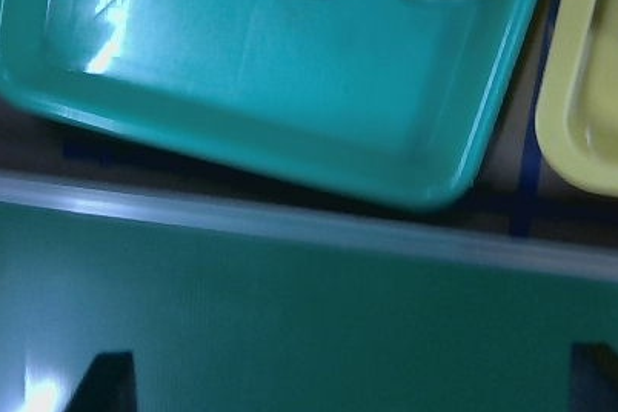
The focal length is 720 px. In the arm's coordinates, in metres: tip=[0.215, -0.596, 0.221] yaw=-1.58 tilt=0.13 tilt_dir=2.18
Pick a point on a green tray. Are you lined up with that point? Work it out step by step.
Green tray: at (116, 31)
Spot straight below the gripper: (363, 140)
Error right in the image ≈ -0.127 m
Error up in the image ≈ 0.058 m
Image right, in the arm's axes = (cos(yaw), sin(yaw)) = (cos(-1.58), sin(-1.58)) = (-0.009, -1.000)
Image up, in the arm's axes = (-sin(yaw), cos(yaw)) = (1.000, -0.009)
Move = error right × image right + error up × image up = -0.127 × (-0.009, -1.000) + 0.058 × (1.000, -0.009) = (0.059, 0.126) m
Goal = tip + move = (0.215, -0.596) + (0.059, 0.126) = (0.274, -0.470) m
Distance to move = √(0.059² + 0.126²) = 0.139 m
Lined up (within 0.02 m)? 0.139 ≥ 0.02, so no
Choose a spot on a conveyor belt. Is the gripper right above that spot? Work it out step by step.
Conveyor belt: at (33, 406)
Spot straight below the gripper: (363, 140)
Error right in the image ≈ -0.161 m
Error up in the image ≈ -0.121 m
Image right, in the arm's axes = (cos(yaw), sin(yaw)) = (cos(-1.58), sin(-1.58)) = (-0.009, -1.000)
Image up, in the arm's axes = (-sin(yaw), cos(yaw)) = (1.000, -0.009)
Move = error right × image right + error up × image up = -0.161 × (-0.009, -1.000) + (-0.121) × (1.000, -0.009) = (-0.120, 0.162) m
Goal = tip + move = (0.215, -0.596) + (-0.120, 0.162) = (0.095, -0.434) m
Distance to move = √((-0.120)² + 0.162²) = 0.202 m
Lined up (within 0.02 m)? 0.202 ≥ 0.02, so no
